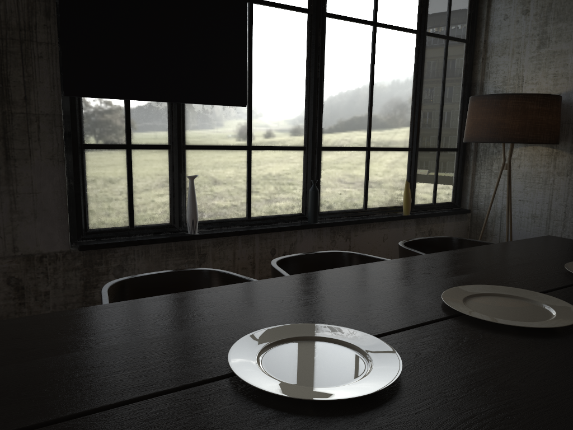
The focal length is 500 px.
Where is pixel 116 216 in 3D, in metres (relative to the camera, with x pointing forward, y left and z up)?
(3.27, 1.12, 0.10)

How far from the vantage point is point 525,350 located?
1646 millimetres

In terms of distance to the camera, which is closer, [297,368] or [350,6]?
[297,368]

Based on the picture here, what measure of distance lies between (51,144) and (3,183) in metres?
0.34

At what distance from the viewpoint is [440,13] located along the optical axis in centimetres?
456

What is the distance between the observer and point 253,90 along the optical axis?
3.66 m

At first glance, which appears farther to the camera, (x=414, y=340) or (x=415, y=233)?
(x=415, y=233)

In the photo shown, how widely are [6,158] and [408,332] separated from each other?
2377mm

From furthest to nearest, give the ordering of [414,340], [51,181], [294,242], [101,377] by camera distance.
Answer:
[294,242], [51,181], [414,340], [101,377]

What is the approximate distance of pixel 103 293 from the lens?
2184mm

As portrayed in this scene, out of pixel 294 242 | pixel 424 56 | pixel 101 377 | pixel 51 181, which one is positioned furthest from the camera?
pixel 424 56

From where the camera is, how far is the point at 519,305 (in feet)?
6.86

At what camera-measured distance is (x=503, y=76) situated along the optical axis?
15.4 feet

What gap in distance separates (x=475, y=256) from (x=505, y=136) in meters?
1.44

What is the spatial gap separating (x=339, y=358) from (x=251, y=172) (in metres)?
2.41

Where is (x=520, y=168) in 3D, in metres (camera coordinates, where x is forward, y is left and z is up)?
(4.63, -2.18, 0.59)

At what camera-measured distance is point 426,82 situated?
181 inches

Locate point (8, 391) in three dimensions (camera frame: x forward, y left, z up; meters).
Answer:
(1.31, 0.73, -0.42)

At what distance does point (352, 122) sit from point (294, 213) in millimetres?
941

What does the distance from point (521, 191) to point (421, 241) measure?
5.57 ft

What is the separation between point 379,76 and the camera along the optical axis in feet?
14.1

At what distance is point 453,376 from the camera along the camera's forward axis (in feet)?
4.77
